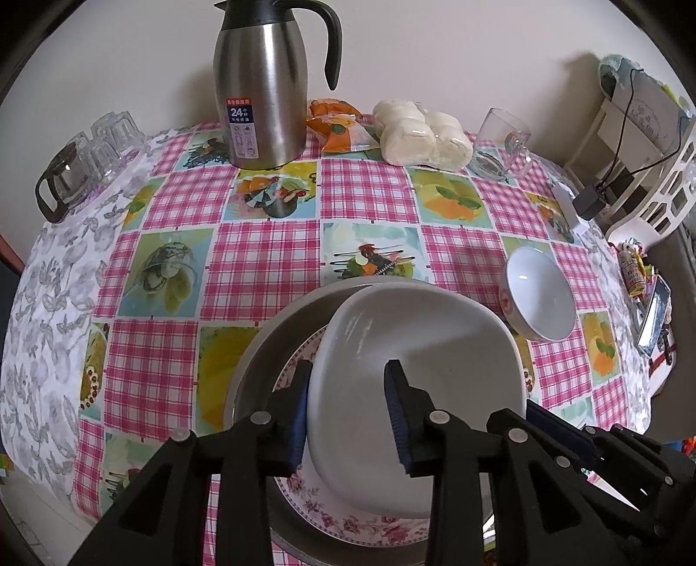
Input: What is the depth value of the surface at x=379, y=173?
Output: 13.7 inches.
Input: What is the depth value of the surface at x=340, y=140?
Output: 13.2 inches.
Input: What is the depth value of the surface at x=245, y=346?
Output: 9.2 inches.
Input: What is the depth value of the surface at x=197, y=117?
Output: 15.4 inches.
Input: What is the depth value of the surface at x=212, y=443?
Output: 2.7 inches.
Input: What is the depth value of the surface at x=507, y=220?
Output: 13.5 inches.
